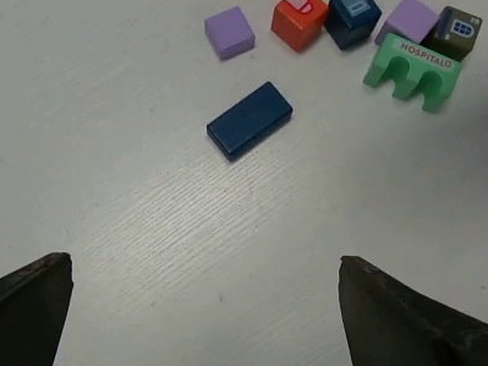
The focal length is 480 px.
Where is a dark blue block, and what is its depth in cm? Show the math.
Position in the image: (262, 112)
Endpoints: (217, 145), (282, 96)
Apparent size = sqrt((282 - 217)**2 + (145 - 96)**2) = 81 px
Actual size ~ 6.1 cm
Depth = focal length * actual size / apparent size = 480 * 6.1 / 81 = 36.1 cm
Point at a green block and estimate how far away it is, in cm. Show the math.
Position in the image: (417, 71)
Endpoints: (375, 57), (453, 91)
Apparent size = sqrt((453 - 375)**2 + (91 - 57)**2) = 85 px
Actual size ~ 6.1 cm
Depth = focal length * actual size / apparent size = 480 * 6.1 / 85 = 34.4 cm
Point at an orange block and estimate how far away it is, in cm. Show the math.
Position in the image: (300, 14)
Endpoints: (281, 1), (318, 33)
Apparent size = sqrt((318 - 281)**2 + (33 - 1)**2) = 49 px
Actual size ~ 3.9 cm
Depth = focal length * actual size / apparent size = 480 * 3.9 / 49 = 38.2 cm
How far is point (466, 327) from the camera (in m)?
0.088
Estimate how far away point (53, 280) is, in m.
0.135
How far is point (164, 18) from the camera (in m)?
0.385
